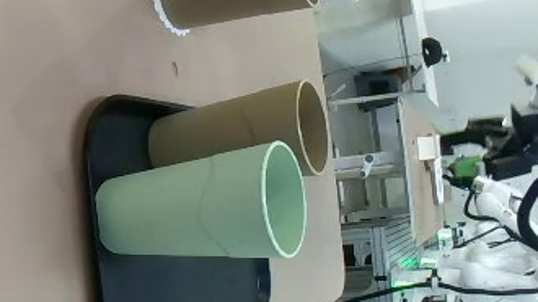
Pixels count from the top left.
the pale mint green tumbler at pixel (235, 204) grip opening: 7.3cm
